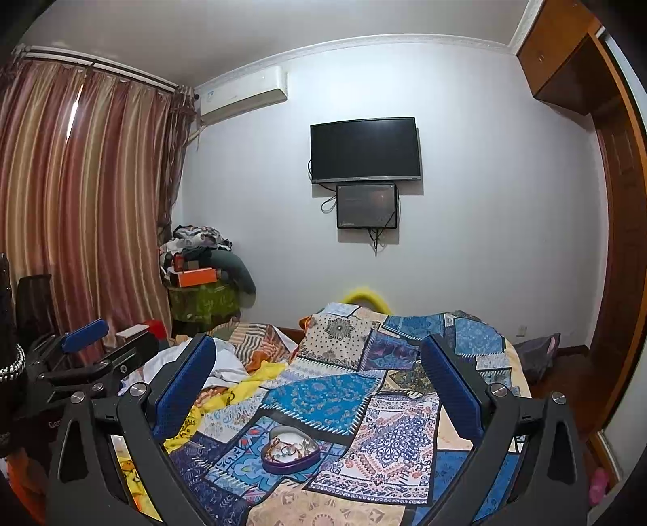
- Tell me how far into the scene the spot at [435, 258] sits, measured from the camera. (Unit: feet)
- 5.0 feet.
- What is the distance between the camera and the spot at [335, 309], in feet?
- 3.3 feet.
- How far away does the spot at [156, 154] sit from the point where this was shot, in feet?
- 5.7 feet.
